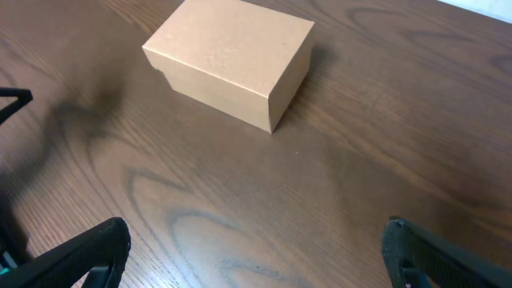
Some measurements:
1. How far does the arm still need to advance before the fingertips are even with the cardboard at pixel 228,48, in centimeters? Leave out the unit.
28.1
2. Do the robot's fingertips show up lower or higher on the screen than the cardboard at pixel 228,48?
lower
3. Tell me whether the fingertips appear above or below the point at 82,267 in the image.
above
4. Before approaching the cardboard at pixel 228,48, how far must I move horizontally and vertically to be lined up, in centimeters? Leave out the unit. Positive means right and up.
[-3.4, 4.3]
